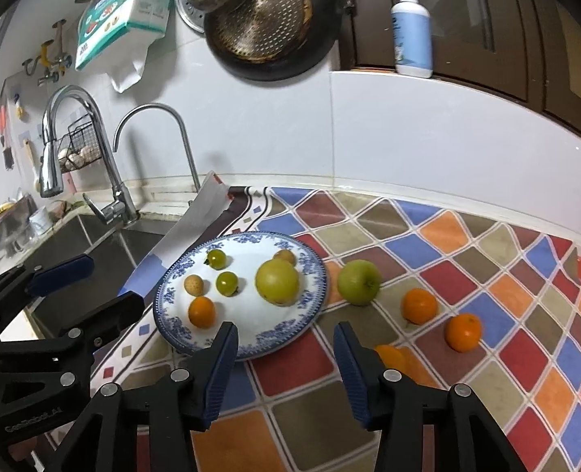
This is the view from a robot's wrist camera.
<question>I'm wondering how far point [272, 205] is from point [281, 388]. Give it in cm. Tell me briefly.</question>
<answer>The direct distance between point [281, 388] and point [272, 205] works out to 33.6 centimetres.</answer>
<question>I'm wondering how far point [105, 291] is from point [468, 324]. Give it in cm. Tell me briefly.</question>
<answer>The direct distance between point [468, 324] and point [105, 291] works out to 53.0 centimetres.</answer>
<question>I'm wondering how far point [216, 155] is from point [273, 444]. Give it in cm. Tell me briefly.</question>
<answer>The direct distance between point [273, 444] and point [216, 155] works out to 49.2 centimetres.</answer>
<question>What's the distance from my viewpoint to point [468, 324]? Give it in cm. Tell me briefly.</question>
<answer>From where the picture was taken, point [468, 324] is about 19.0 centimetres away.</answer>
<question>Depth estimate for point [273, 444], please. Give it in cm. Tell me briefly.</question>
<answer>From where the picture was taken, point [273, 444] is about 14.9 centimetres away.</answer>
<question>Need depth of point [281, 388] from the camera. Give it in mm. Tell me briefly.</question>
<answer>In camera coordinates, point [281, 388] has a depth of 194 millimetres.</answer>
